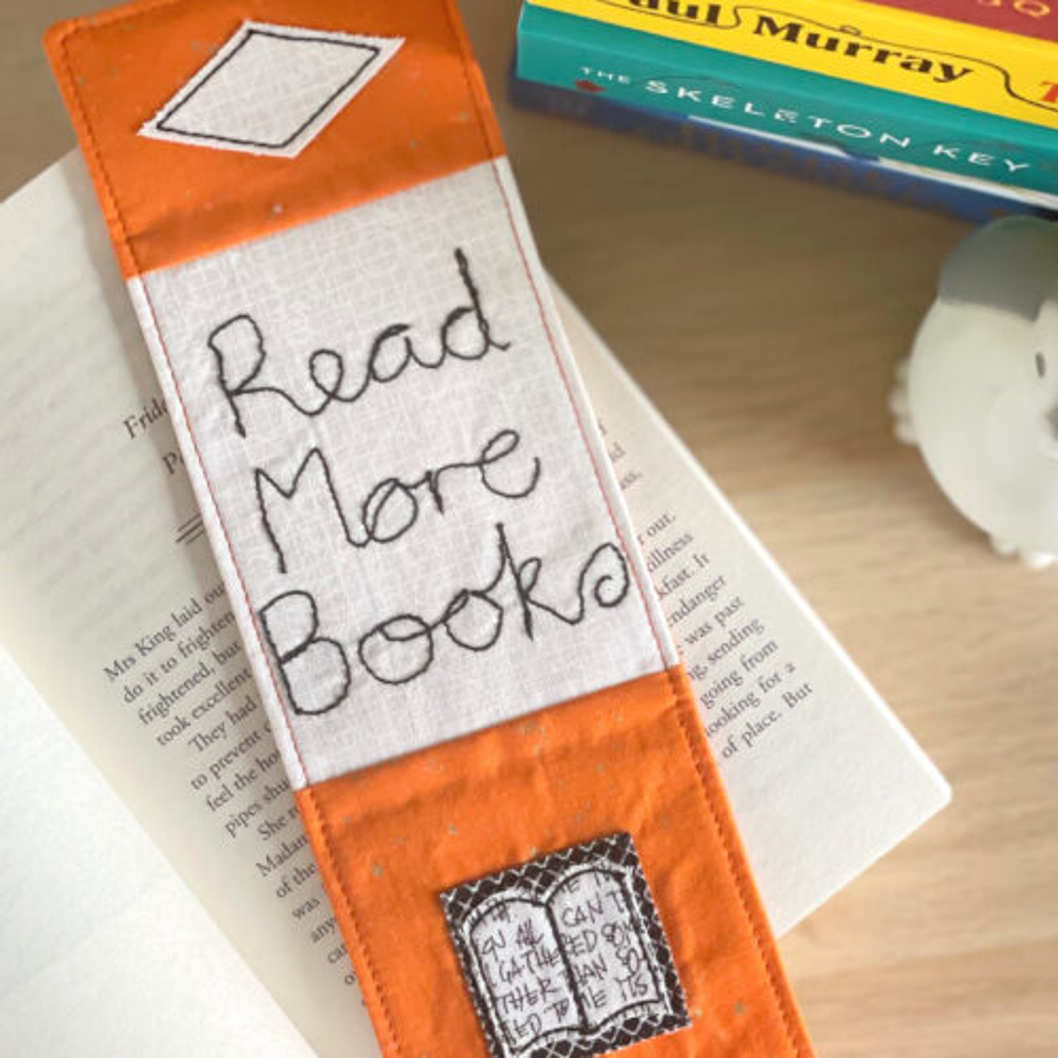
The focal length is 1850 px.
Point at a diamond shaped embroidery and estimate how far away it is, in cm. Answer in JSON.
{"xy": [271, 89], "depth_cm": 29.2}
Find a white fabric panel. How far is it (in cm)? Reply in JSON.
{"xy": [403, 436], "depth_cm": 29.3}
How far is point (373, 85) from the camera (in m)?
0.293
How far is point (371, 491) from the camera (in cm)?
29.3
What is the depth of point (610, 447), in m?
0.305
